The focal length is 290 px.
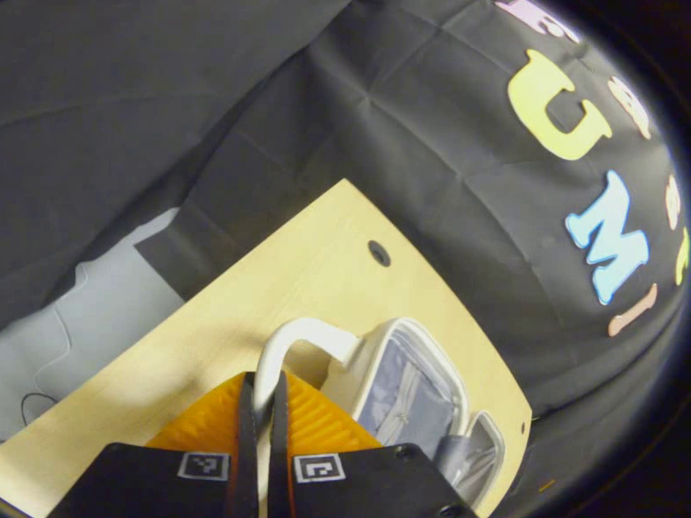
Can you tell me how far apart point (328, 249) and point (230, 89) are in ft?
2.12

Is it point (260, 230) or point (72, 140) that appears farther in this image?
point (260, 230)

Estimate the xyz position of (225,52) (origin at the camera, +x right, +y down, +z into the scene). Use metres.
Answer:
(-0.244, -0.590, 0.482)

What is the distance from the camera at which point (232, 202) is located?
113.1cm

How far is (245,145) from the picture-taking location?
0.98 meters

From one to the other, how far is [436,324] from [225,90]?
88.4 centimetres

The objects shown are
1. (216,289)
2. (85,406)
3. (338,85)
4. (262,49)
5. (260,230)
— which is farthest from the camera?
(260,230)

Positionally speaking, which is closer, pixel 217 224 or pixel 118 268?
pixel 118 268

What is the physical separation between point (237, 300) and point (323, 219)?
27.5 cm

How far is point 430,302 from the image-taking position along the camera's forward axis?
2.050ft

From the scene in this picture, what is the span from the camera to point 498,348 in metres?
0.99

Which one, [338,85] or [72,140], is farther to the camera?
[338,85]

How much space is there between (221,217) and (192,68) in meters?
0.84

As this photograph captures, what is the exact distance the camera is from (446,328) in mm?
619

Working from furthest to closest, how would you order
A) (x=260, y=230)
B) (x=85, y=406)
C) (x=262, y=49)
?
(x=260, y=230), (x=262, y=49), (x=85, y=406)

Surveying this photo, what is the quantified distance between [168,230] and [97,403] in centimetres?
121.7

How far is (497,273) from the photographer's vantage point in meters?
0.88

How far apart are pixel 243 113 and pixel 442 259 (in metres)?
0.94

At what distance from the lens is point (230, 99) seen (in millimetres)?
693

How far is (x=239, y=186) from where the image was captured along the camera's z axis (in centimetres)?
108.2

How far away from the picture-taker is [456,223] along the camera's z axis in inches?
34.10

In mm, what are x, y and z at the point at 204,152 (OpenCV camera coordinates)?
(-512, -473, 912)

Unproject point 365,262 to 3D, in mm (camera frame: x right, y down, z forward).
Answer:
(36, 6, 518)
